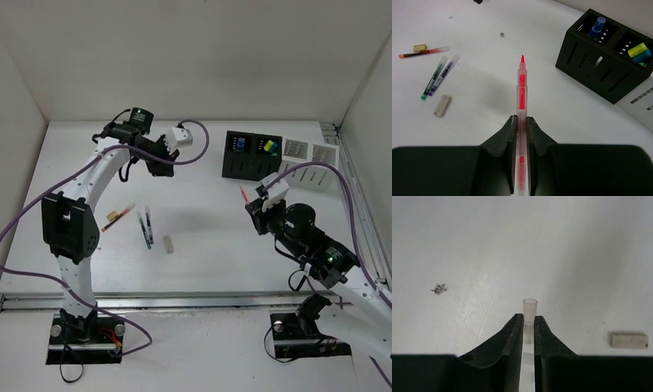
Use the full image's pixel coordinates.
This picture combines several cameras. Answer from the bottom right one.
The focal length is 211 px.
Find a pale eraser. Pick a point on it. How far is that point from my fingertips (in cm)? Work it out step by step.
Where the fingertips would meet: at (528, 319), depth ≈ 14.9 cm
Pale eraser: at (629, 339), depth ≈ 30.5 cm
Ahead = object depth - fingertip depth = 30.5 - 14.9 = 15.6 cm
Right of the fingertips ≈ 14.2 cm
Down from the fingertips ≈ 4.8 cm
Straight-line distance = √(ahead² + right² + down²) = √(15.6² + 14.2² + 4.8²) = 21.6 cm
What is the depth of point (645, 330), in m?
0.32
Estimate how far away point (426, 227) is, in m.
0.29
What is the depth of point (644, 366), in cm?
3.3
